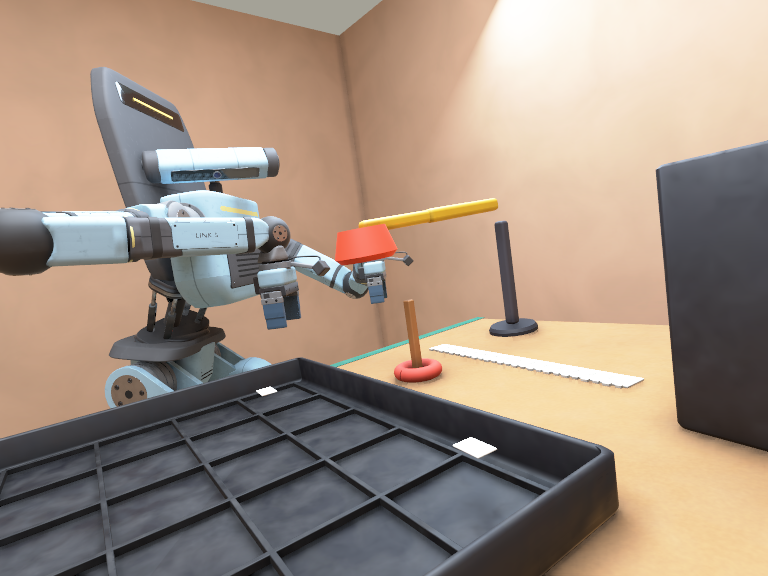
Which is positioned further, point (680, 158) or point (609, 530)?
point (680, 158)

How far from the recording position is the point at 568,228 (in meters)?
1.881

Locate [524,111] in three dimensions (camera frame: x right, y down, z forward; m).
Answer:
(0.611, -0.768, 1.945)

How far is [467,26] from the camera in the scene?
2091 mm

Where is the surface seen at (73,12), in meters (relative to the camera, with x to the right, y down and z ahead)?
(-1.330, -1.180, 1.915)

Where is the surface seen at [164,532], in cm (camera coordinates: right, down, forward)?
(-20.9, 23.3, 42.7)

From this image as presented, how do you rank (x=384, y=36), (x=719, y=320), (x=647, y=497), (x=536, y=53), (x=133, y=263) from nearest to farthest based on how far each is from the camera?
(x=647, y=497) → (x=719, y=320) → (x=536, y=53) → (x=133, y=263) → (x=384, y=36)

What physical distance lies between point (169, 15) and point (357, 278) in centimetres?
173.4

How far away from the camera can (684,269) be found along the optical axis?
1.572ft

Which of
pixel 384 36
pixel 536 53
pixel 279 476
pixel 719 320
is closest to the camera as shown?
pixel 719 320

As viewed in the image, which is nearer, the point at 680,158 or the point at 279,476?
the point at 279,476

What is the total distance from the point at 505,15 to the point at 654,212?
106.3cm

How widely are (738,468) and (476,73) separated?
6.715 ft

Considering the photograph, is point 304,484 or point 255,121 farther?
point 255,121

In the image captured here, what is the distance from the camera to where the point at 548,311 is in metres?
2.014

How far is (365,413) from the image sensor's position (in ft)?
2.142

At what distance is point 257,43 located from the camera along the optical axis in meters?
2.450

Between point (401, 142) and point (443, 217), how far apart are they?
172.2 centimetres

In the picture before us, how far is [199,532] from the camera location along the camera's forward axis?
429 mm

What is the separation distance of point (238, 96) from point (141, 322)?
126.5cm

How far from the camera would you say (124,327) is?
200.9 centimetres

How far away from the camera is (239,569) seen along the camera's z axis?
0.353 meters

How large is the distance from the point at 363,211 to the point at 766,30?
2.031 metres
